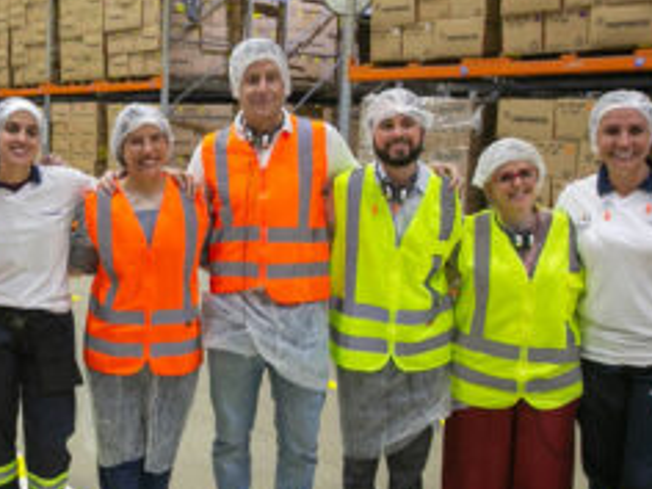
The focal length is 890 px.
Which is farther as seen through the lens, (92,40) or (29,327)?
(92,40)

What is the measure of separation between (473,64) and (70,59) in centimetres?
548

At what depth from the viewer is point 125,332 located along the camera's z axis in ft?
10.6

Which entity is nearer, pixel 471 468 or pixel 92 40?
pixel 471 468

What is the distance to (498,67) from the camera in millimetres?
7438

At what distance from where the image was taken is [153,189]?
10.9ft

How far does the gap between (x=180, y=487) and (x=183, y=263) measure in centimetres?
172

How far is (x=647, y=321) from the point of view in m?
3.27

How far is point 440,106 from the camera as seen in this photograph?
25.9ft

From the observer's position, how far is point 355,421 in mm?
3508

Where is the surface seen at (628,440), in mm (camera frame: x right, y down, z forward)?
(994, 673, 3355)

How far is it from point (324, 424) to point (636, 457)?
8.47 feet

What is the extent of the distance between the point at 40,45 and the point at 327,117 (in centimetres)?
392

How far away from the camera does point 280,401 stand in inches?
138

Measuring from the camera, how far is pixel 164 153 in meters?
3.28

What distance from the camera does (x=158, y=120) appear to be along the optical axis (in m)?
3.25

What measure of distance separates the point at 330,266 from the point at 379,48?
4.93 meters

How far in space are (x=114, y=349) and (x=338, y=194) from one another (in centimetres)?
104

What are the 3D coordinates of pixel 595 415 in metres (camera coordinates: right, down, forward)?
(0.91, 0.60, 3.42)

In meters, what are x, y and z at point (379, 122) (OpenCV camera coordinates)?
(0.17, -0.45, 3.39)
